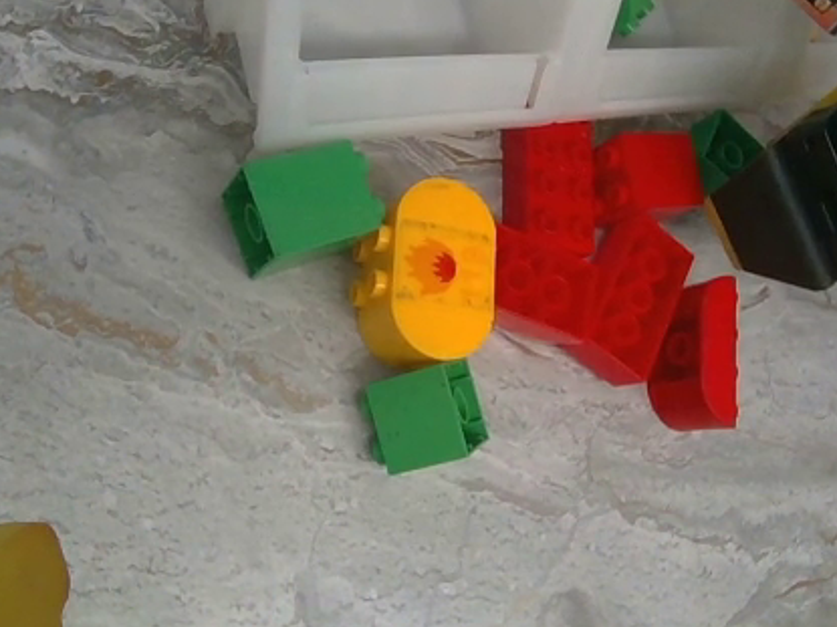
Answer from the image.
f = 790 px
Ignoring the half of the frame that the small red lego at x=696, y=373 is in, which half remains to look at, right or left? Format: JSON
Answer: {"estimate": "left"}
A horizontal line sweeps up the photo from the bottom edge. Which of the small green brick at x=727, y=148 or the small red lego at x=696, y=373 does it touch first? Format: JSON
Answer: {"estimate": "the small red lego"}
